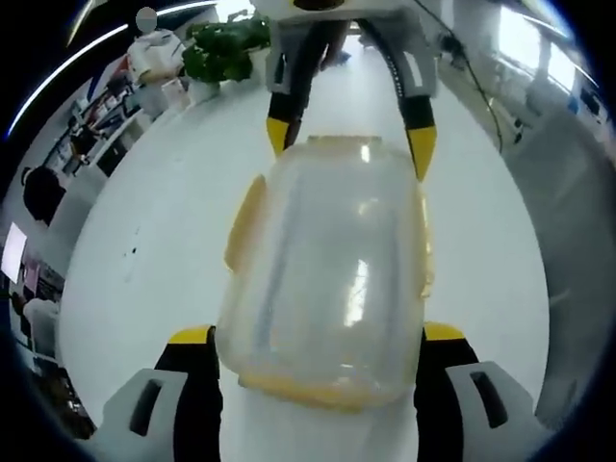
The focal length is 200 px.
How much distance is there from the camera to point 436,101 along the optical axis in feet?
0.991

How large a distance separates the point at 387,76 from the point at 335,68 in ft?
0.545

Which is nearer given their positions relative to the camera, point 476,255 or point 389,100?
point 476,255

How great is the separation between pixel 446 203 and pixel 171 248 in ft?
1.107

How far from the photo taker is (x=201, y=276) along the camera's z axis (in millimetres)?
194

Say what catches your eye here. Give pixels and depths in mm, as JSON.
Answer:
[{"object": "white table", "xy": [144, 260], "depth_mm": 223}]

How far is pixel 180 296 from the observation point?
185mm

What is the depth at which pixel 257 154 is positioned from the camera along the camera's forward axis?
28.0 cm

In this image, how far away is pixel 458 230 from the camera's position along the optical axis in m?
0.170

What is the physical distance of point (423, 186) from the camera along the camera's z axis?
203mm

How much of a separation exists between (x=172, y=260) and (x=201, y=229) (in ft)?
0.188

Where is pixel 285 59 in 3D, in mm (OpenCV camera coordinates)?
(-22, -132, 114)

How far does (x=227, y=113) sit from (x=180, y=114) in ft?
1.177

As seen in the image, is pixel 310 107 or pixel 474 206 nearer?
pixel 474 206

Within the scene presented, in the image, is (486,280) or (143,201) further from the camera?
(143,201)

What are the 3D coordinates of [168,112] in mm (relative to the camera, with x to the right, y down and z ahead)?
(-687, -564, 658)

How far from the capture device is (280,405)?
12.1 cm

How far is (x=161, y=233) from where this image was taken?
240 mm
